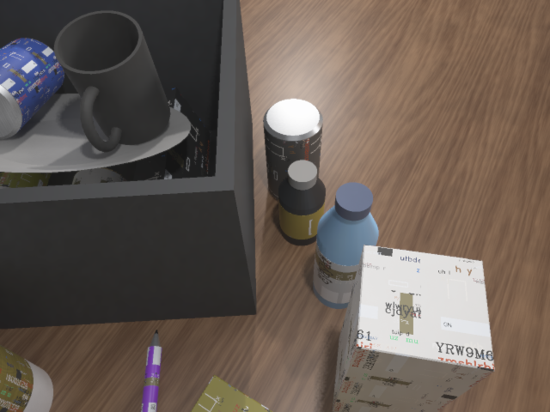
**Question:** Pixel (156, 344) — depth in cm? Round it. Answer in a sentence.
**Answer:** Its depth is about 44 centimeters.

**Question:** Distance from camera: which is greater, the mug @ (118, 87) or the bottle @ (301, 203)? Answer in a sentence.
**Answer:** The bottle is the farther one.

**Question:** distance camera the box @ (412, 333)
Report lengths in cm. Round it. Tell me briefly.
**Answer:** Looks like 25 centimeters.

